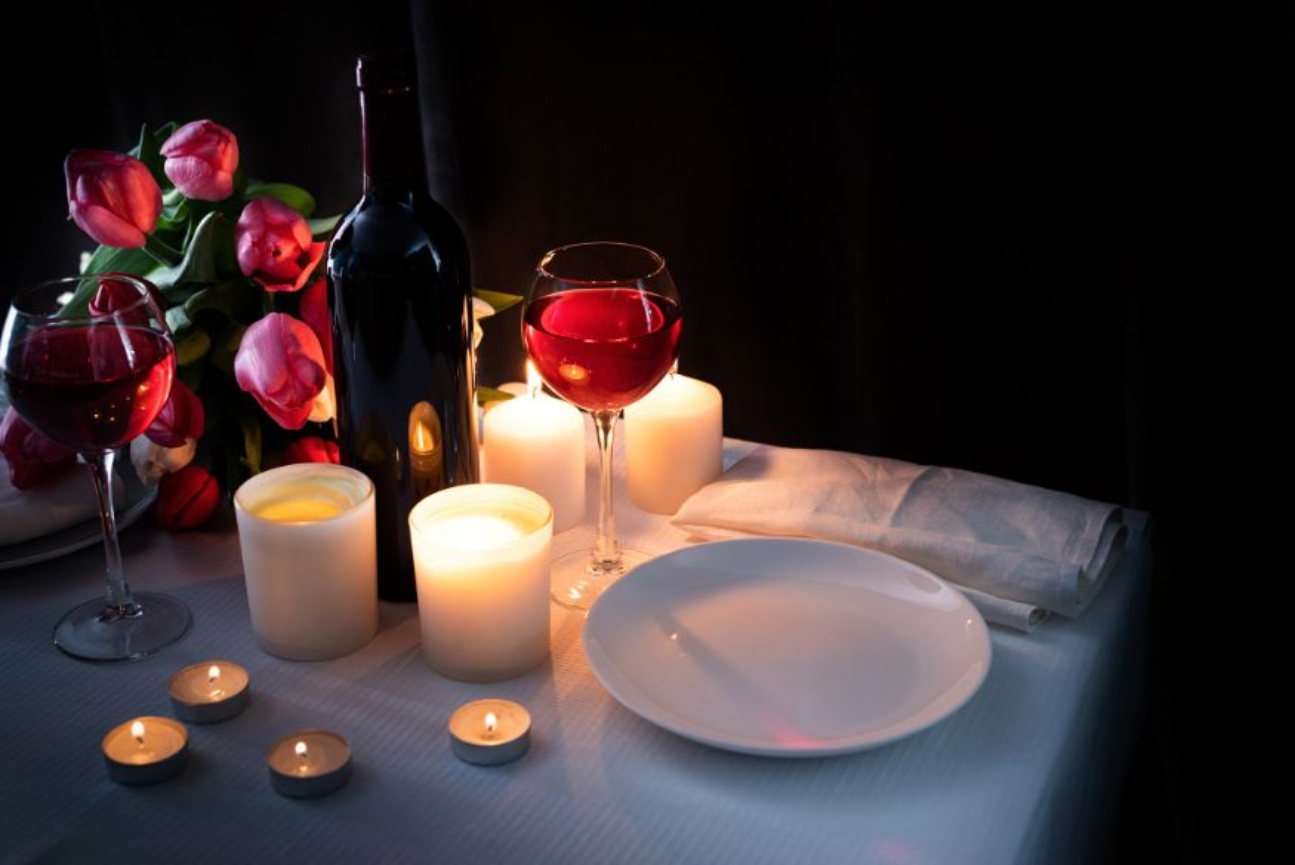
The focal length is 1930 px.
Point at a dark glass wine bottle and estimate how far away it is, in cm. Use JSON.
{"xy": [400, 326], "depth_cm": 101.6}
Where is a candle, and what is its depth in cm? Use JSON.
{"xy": [310, 559], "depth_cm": 100.1}
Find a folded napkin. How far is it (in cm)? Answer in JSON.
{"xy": [927, 526], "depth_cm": 110.2}
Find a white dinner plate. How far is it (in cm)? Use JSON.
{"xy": [786, 645], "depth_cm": 100.7}
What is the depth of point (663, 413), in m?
1.175
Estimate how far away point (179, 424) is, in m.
1.070
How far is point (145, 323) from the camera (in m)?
0.980
